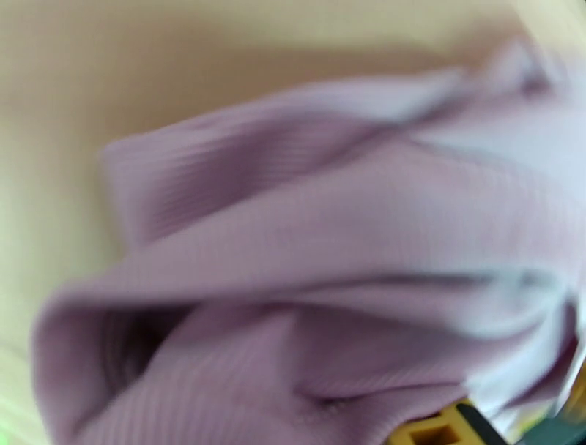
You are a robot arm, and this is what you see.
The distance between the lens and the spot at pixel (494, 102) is three inches.
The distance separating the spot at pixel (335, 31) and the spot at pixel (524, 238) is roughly three inches.
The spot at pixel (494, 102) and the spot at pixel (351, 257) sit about three inches from each other.
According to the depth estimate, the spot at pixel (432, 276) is three inches from the camera.
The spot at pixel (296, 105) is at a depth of three inches.
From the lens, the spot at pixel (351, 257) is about three inches away.
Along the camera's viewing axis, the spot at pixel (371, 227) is three inches out.
